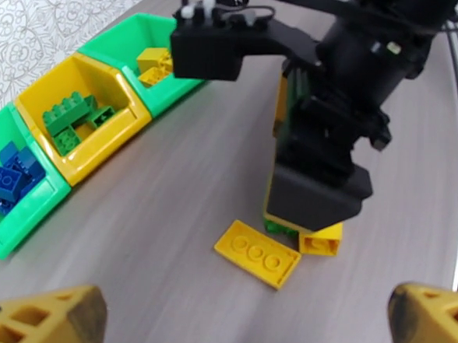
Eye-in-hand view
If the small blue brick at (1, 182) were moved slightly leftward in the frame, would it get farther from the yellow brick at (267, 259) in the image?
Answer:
yes
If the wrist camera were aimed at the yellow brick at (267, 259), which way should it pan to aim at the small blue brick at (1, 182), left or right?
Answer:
left
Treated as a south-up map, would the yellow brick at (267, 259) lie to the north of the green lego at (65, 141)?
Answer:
yes
